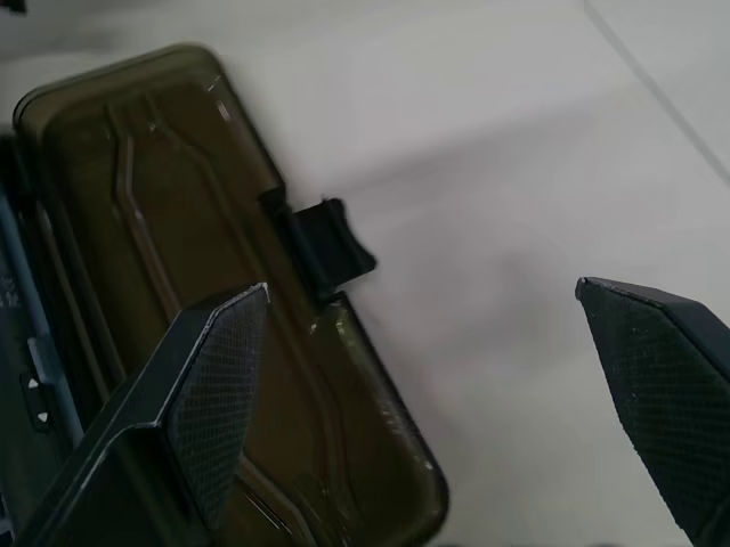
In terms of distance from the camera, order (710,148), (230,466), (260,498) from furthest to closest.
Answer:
(710,148) → (260,498) → (230,466)

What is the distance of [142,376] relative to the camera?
6.3 cm

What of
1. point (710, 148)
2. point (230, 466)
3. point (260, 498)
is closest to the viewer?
point (230, 466)

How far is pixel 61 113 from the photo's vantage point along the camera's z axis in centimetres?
17.3

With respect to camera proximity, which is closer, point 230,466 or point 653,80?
point 230,466

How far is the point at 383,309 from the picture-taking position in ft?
0.515

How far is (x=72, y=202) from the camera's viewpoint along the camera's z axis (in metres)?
0.163

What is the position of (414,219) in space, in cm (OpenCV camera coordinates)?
(2.1, -2.0, 17.2)

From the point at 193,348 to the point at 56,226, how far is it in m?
0.128

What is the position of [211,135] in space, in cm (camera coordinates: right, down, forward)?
(-5.8, -5.5, 17.7)

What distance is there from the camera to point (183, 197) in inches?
6.59

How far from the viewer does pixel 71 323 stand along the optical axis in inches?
5.74

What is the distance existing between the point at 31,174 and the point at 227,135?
2.86 inches

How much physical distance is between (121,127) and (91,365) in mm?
92

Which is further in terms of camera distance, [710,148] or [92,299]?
[710,148]

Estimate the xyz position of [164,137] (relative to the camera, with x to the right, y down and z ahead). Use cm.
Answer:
(-7.6, -5.3, 17.5)

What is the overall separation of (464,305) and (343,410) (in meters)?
0.056

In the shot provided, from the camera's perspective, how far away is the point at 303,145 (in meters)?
0.180

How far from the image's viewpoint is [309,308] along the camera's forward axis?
155mm

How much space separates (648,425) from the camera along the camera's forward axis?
7.6cm

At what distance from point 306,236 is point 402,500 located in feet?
0.303

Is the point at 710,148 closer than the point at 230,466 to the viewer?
No

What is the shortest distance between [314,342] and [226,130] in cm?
9.3
